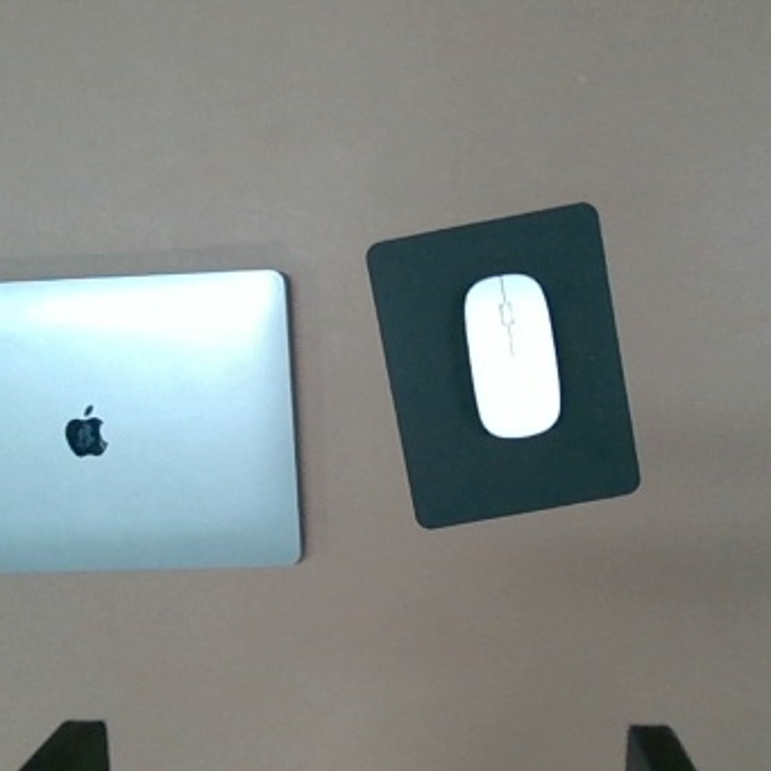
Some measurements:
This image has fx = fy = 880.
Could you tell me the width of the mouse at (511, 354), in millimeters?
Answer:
About 57 mm across.
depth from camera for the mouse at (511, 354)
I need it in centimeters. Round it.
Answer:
Its depth is about 60 cm.
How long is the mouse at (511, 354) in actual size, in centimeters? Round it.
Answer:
About 11 cm.
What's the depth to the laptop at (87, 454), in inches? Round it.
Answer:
It's 25 in away.
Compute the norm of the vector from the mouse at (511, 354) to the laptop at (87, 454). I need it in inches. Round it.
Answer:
Around 12 in.
